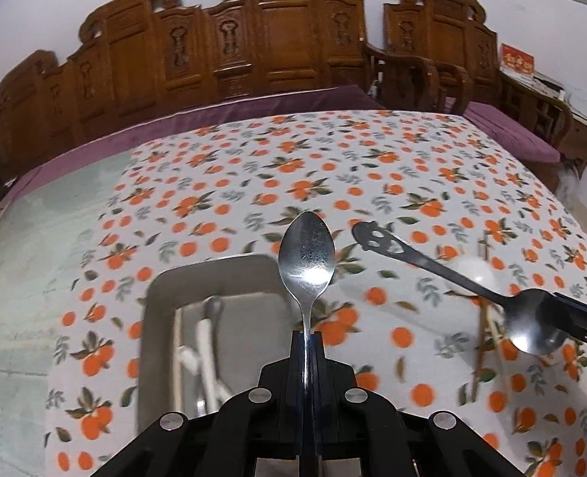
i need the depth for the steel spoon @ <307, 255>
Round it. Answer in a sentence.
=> It's roughly 14 centimetres from the lens.
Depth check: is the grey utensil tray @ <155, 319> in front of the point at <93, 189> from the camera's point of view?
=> yes
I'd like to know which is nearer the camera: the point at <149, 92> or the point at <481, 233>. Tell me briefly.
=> The point at <481, 233>, I think.
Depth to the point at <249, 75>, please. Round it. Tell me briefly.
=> 108 centimetres from the camera.
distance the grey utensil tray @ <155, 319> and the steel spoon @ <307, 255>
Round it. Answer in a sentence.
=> It's about 16 centimetres.
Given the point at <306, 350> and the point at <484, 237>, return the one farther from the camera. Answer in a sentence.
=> The point at <484, 237> sits farther back.
